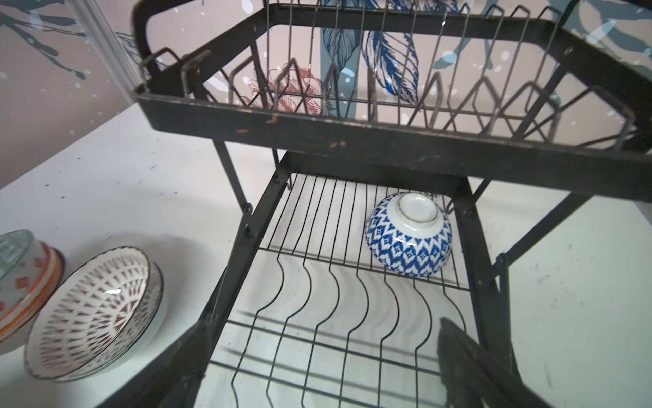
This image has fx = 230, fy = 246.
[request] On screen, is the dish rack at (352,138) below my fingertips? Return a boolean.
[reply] false
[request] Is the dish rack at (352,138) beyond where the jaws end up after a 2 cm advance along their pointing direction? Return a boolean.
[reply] true
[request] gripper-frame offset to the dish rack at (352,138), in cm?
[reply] right: 1.1 cm; up: 6.6 cm; forward: 3.7 cm
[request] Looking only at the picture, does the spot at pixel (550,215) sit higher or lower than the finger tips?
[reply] higher
